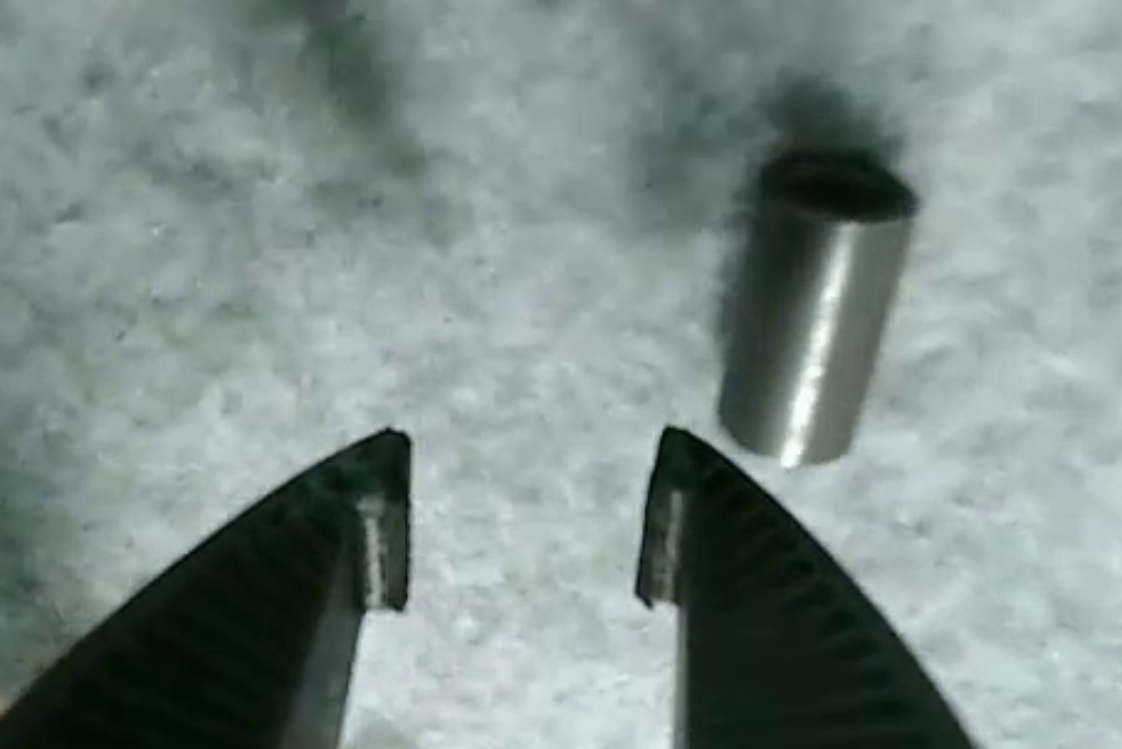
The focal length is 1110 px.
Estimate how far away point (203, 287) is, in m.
0.152
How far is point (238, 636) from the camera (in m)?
0.094
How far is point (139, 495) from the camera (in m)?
0.169
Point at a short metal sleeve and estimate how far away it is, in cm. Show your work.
Location: (811, 307)
Endpoints: (768, 457), (850, 148)
Apparent size = √((850 - 768)² + (457 - 148)²) = 320 px
Physical size ≈ 3.9 cm
Distance = focal length · physical size / apparent size = 1110 · 3.9 / 320 = 13.5 cm
